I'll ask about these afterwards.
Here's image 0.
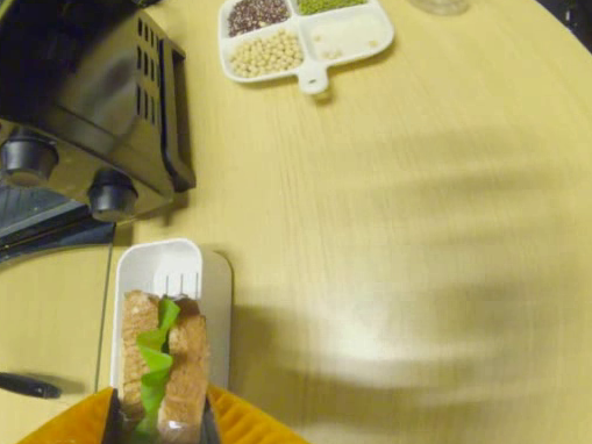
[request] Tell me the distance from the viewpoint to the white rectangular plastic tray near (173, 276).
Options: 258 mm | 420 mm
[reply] 258 mm
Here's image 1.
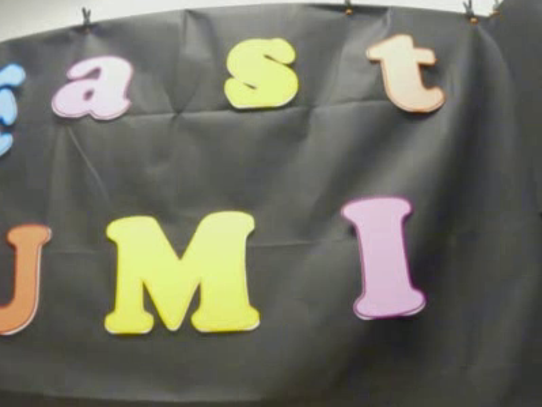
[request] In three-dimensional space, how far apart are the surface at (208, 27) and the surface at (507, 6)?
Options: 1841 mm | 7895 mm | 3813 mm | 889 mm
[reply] 889 mm
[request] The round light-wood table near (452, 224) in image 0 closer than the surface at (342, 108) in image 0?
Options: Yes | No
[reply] Yes
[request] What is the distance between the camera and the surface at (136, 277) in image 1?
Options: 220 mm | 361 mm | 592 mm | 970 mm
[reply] 970 mm
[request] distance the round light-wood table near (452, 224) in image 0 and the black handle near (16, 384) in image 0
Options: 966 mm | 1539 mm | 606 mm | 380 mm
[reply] 380 mm
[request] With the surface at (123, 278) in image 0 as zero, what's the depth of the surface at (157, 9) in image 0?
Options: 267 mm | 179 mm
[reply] 179 mm
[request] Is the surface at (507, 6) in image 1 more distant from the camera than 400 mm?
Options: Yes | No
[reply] Yes
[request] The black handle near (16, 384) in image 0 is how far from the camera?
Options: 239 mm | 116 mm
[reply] 239 mm
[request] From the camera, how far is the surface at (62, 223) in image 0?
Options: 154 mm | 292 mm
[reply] 292 mm
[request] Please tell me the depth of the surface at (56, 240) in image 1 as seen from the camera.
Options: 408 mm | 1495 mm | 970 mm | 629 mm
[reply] 970 mm
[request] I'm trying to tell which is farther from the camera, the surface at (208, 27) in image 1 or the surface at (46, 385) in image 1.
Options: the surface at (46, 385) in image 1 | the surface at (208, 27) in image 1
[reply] the surface at (208, 27) in image 1
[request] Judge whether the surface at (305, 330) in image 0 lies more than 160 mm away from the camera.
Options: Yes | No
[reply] Yes
